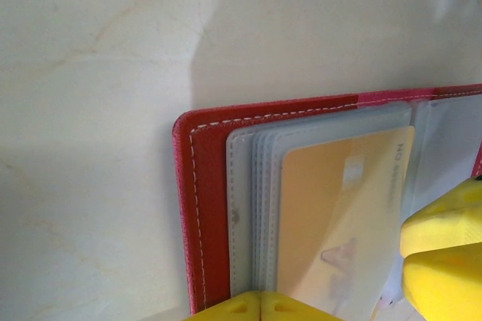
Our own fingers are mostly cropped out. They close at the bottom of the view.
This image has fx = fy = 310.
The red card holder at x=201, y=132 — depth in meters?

about 0.067 metres

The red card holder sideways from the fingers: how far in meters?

left 0.013 metres

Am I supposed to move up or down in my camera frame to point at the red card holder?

up

